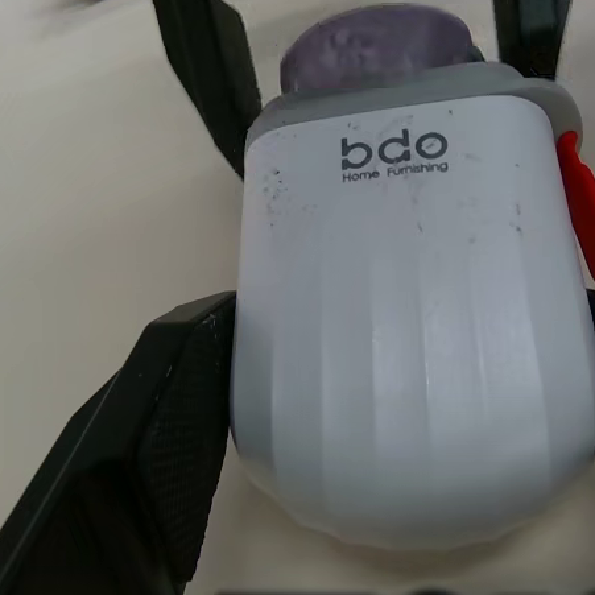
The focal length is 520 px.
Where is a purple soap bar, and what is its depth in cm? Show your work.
Location: (401, 40)
Opposite edges: (283, 63), (465, 24)
Size in the image = sqrt((465 - 283)^2 + (63 - 24)^2) = 186 px
True size: about 4.2 cm
Distance = focal length * true size / size in the image = 520 * 4.2 / 186 = 11.7 cm
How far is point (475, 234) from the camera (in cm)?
8.4
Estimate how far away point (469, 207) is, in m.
0.087
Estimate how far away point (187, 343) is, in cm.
7.4
